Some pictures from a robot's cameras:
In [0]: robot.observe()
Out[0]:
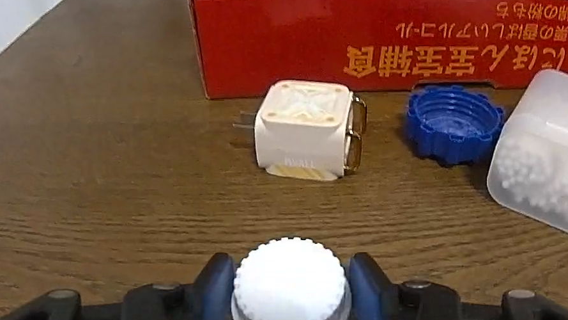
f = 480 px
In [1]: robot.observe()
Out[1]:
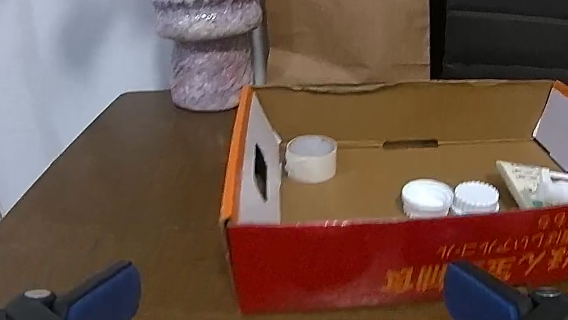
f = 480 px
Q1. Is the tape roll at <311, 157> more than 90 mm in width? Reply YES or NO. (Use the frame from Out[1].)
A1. NO.

